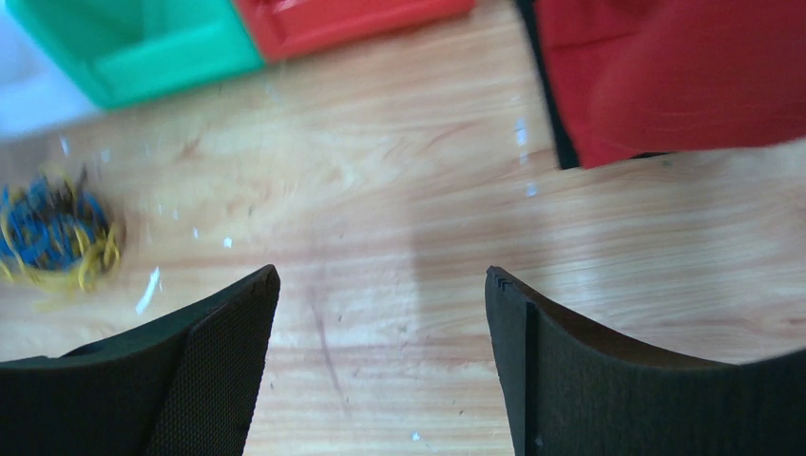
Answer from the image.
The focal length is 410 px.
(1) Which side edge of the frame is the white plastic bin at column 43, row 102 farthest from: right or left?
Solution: right
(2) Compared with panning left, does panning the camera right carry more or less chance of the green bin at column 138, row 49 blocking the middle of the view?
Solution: less
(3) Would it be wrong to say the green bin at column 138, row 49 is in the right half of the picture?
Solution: yes
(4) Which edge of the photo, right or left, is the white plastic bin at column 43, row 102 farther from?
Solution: right
